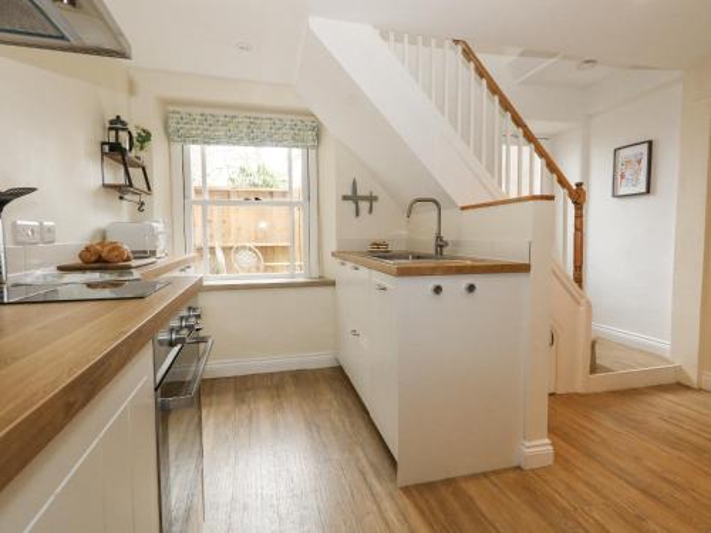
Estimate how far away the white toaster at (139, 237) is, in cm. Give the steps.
Edge pixels: (105, 238), (166, 237)
True size: about 35.5 cm
Apparent size = sqrt((166 - 105)^2 + (238 - 237)^2) = 61 px
Focal length: about 390 px
Depth = focal length * true size / apparent size = 390 * 35.5 / 61 = 227.0 cm
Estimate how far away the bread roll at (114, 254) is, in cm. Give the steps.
Edge pixels: (100, 254), (131, 254)
True size: about 13.9 cm
Apparent size = 131 - 100 = 31 px
Depth = focal length * true size / apparent size = 390 * 13.9 / 31 = 174.9 cm
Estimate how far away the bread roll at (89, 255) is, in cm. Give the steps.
Edge pixels: (78, 253), (100, 253)
True size: about 9.8 cm
Apparent size = 100 - 78 = 22 px
Depth = focal length * true size / apparent size = 390 * 9.8 / 22 = 173.7 cm
